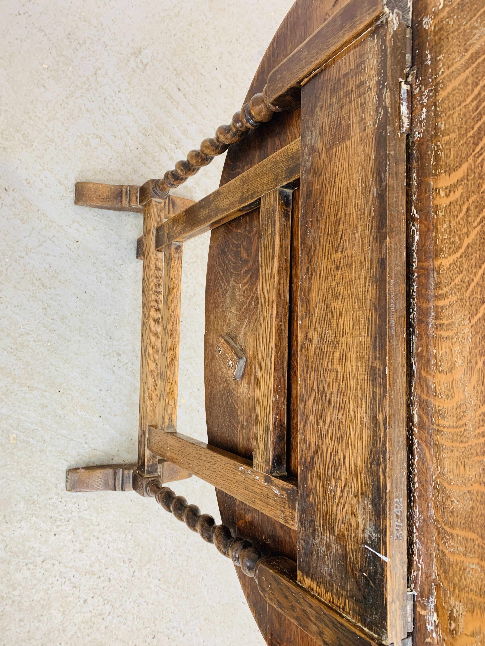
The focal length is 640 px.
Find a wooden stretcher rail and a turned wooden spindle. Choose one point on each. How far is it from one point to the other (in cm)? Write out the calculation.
Wooden stretcher rail: pixel (228, 474), depth ≈ 81.1 cm
Turned wooden spindle: pixel (217, 142), depth ≈ 92.1 cm
Gap in the image plane ≈ 44.9 cm
Depth gap = 92.1 − 81.1 = 11.0 cm
Straight-line distance = √(gap in the image plane² + depth gap²) = √(44.9² + 11.0²) = 46.2 cm
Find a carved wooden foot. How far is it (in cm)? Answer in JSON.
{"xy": [119, 477], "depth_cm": 121.5}
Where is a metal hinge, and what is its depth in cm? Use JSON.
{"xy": [405, 107], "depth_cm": 60.4}
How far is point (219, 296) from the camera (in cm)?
96.1
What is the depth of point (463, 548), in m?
0.56
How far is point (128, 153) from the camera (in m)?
1.35
